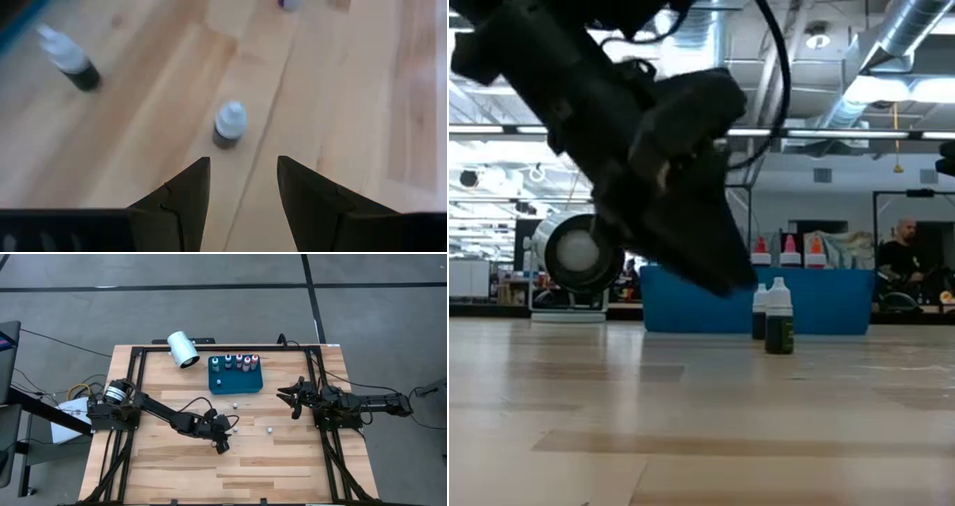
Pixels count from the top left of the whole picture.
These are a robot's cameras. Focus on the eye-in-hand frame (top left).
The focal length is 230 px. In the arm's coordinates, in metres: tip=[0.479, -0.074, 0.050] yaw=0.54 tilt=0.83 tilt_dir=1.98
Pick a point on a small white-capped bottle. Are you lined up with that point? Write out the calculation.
Small white-capped bottle: pixel (229, 125)
Going straight down, the gripper lands at: (230, 189)
Gap right in the picture ≈ -0.006 m
Gap up in the picture ≈ 0.029 m
Picture right, in the arm's axes = (cos(yaw), sin(yaw)) = (cos(0.54), sin(0.54)) = (0.858, 0.514)
Picture up, in the arm's axes = (-sin(yaw), cos(yaw)) = (-0.514, 0.858)
Move = gap right × picture right + gap up × picture up = -0.006 × (0.858, 0.514) + 0.029 × (-0.514, 0.858) = (-0.020, 0.022) m
Target = tip + move = (0.479, -0.074) + (-0.020, 0.022) = (0.459, -0.052) m
Distance to move = √((-0.020)² + 0.022²) = 0.030 m
Lined up (within 0.02 m)? 0.030 ≥ 0.02, so no
